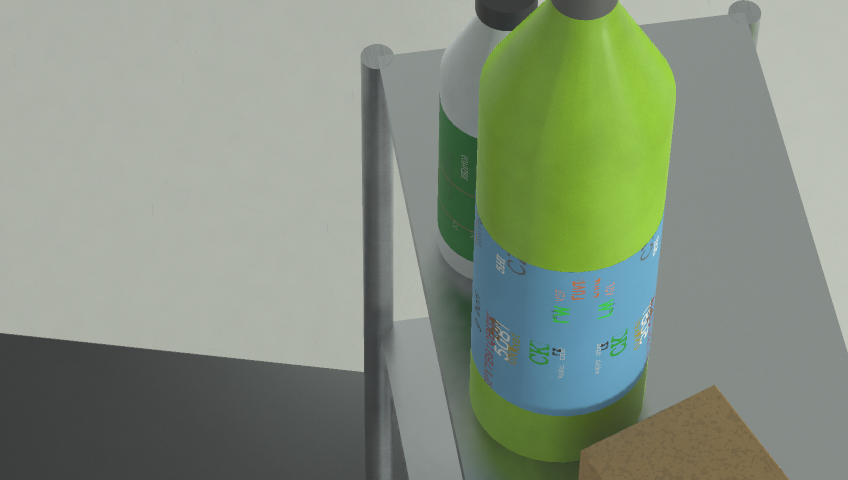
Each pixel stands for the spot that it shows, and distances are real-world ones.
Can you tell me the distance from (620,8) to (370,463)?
0.712 metres

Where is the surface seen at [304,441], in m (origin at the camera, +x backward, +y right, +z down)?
(-2.220, -0.081, 0.137)

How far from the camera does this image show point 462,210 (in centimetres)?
164.1

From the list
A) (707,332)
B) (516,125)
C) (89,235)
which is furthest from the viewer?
(89,235)

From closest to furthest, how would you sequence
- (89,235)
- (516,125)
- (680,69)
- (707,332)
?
(516,125) < (707,332) < (680,69) < (89,235)

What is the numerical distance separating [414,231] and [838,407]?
24.0 centimetres

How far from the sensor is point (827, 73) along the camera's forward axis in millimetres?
3375

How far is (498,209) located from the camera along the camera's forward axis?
147.9 centimetres

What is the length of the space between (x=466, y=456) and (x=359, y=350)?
1.543 m

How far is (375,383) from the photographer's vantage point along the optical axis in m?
2.001

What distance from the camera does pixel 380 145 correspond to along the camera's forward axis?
181.9cm

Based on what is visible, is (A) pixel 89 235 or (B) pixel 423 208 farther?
(A) pixel 89 235

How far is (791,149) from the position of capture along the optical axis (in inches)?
130.40

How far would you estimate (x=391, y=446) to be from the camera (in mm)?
2062

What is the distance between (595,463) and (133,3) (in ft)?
6.382

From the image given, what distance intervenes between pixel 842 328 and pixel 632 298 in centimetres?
168.0

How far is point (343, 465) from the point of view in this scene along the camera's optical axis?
220.8cm

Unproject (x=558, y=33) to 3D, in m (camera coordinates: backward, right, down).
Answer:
(-1.406, 0.058, -0.089)

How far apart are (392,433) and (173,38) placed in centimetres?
140.6

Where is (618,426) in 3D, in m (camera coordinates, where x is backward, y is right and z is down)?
(-1.606, 0.096, 0.092)

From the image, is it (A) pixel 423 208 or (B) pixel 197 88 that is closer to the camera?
(A) pixel 423 208

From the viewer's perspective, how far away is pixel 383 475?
2.081 m

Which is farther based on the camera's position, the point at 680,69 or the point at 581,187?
the point at 680,69
